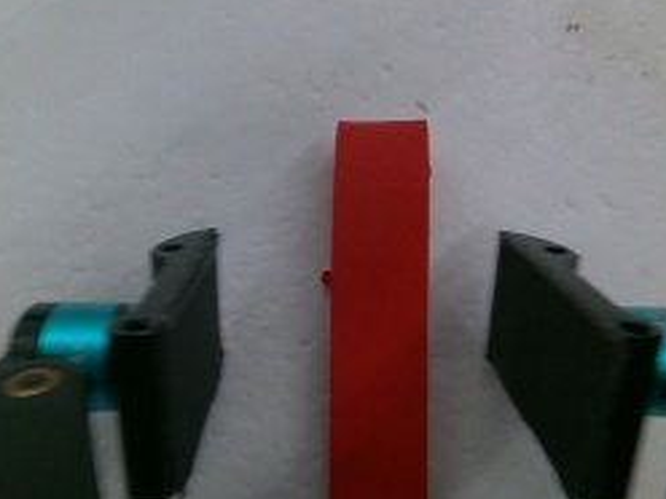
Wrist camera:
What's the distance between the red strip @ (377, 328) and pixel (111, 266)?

Roughly 5 cm in a straight line.

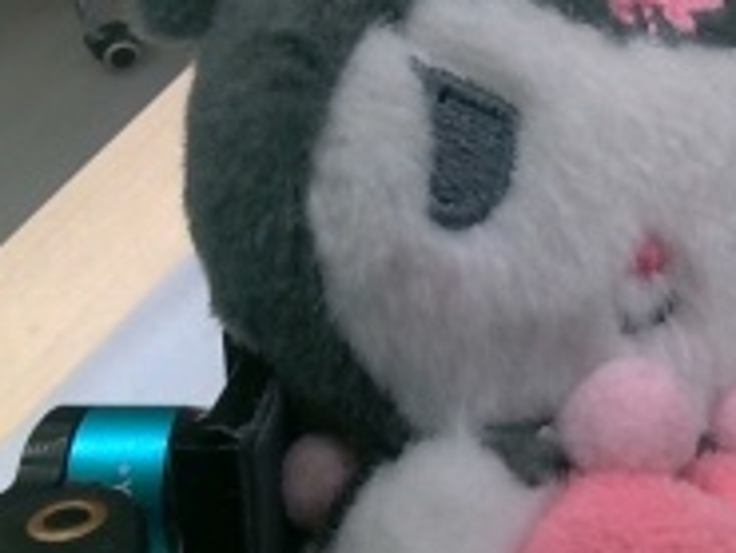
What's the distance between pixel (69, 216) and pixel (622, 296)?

Roughly 36 cm in a straight line.

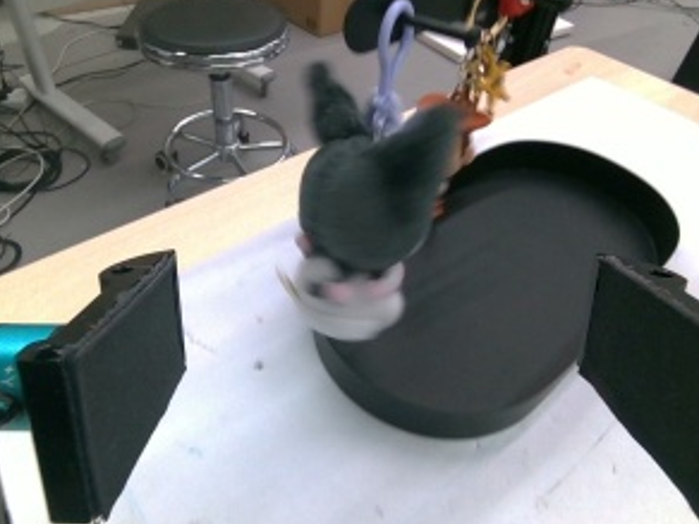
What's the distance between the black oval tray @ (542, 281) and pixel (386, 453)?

Roughly 17 cm in a straight line.

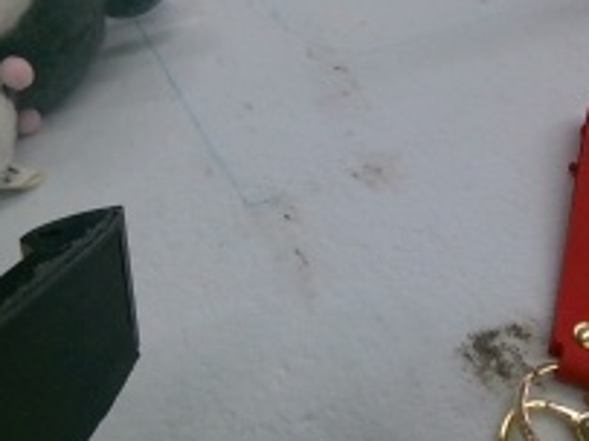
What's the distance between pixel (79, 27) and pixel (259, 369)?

Roughly 12 cm in a straight line.

